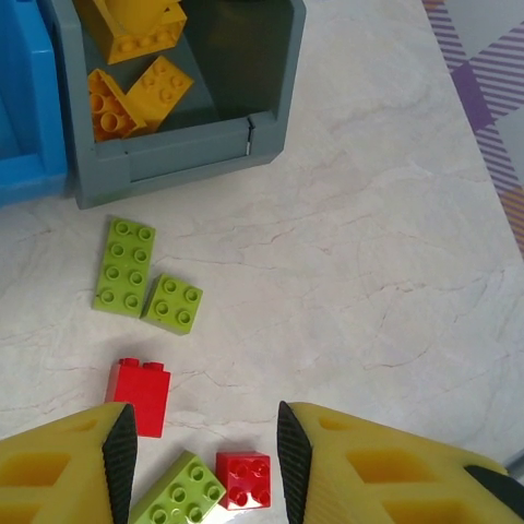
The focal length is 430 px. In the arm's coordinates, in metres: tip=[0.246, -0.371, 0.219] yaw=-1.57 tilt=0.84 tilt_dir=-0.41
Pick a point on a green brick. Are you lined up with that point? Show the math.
Green brick: at (123, 277)
Where the gripper would land if lowered vertically: (75, 407)
Offset right in the picture ≈ 0.023 m
Offset up in the picture ≈ 0.082 m
Picture right, in the arm's axes = (cos(yaw), sin(yaw)) = (cos(-1.57), sin(-1.57)) = (0.001, -1.000)
Picture up, in the arm's axes = (-sin(yaw), cos(yaw)) = (1.000, 0.001)
Move = offset right × picture right + offset up × picture up = 0.023 × (0.001, -1.000) + 0.082 × (1.000, 0.001) = (0.082, -0.023) m
New position = tip + move = (0.246, -0.371) + (0.082, -0.023) = (0.328, -0.394) m
Length of the move = √(0.082² + (-0.023)²) = 0.085 m
Lined up (within 0.02 m)? 0.085 ≥ 0.02, so no
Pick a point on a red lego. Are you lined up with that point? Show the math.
Red lego: at (242, 472)
Where the gripper would land if lowered vertically: (75, 407)
Offset right in the picture ≈ 0.105 m
Offset up in the picture ≈ -0.041 m
Picture right, in the arm's axes = (cos(yaw), sin(yaw)) = (cos(-1.57), sin(-1.57)) = (0.001, -1.000)
Picture up, in the arm's axes = (-sin(yaw), cos(yaw)) = (1.000, 0.001)
Move = offset right × picture right + offset up × picture up = 0.105 × (0.001, -1.000) + (-0.041) × (1.000, 0.001) = (-0.041, -0.105) m
New position = tip + move = (0.246, -0.371) + (-0.041, -0.105) = (0.205, -0.476) m
Length of the move = √((-0.041)² + (-0.105)²) = 0.113 m
Lined up (within 0.02 m)? 0.113 ≥ 0.02, so no
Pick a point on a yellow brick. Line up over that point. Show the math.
Yellow brick: at (162, 86)
Where the gripper would land if lowered vertically: (75, 407)
Offset right in the picture ≈ 0.039 m
Offset up in the picture ≈ 0.227 m
Picture right, in the arm's axes = (cos(yaw), sin(yaw)) = (cos(-1.57), sin(-1.57)) = (0.001, -1.000)
Picture up, in the arm's axes = (-sin(yaw), cos(yaw)) = (1.000, 0.001)
Move = offset right × picture right + offset up × picture up = 0.039 × (0.001, -1.000) + 0.227 × (1.000, 0.001) = (0.227, -0.039) m
New position = tip + move = (0.246, -0.371) + (0.227, -0.039) = (0.473, -0.410) m
Length of the move = √(0.227² + (-0.039)²) = 0.230 m
Already lined up (within 0.02 m)? 0.230 ≥ 0.02, so no
